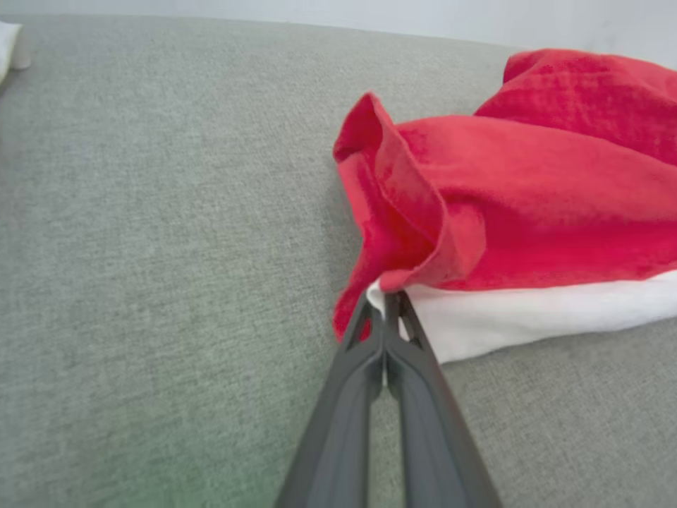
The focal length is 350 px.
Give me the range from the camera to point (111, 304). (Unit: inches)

Approx. 4.3 inches.

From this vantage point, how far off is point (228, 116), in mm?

Approx. 173 millimeters.

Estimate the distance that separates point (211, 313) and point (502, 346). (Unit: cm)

Approx. 10.0 centimeters.

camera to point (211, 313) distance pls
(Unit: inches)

Approx. 4.4 inches.

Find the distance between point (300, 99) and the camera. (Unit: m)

Approx. 0.192 meters.

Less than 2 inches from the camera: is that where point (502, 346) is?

No.

